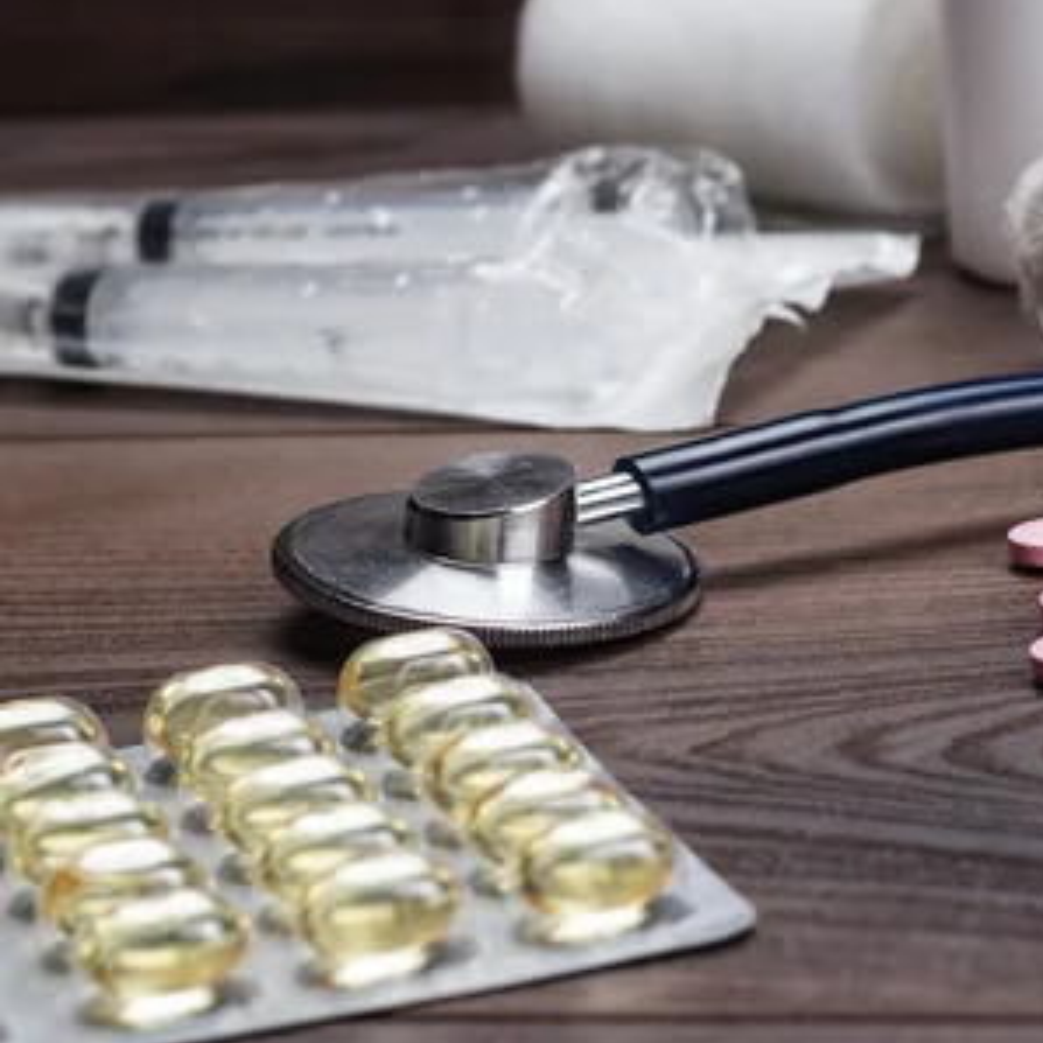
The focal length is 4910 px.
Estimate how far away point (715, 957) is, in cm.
45.0
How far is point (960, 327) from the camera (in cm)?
64.9
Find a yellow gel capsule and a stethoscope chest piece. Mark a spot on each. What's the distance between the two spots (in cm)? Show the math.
Yellow gel capsule: at (162, 953), depth ≈ 43.5 cm
Stethoscope chest piece: at (488, 558), depth ≈ 52.2 cm
Offset across the image ≈ 4.0 cm
Depth offset = 52.2 - 43.5 = 8.7 cm
Total distance = √(offset across the image² + depth offset²) = √(4.0² + 8.7²) = 9.6 cm
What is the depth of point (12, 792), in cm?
46.4
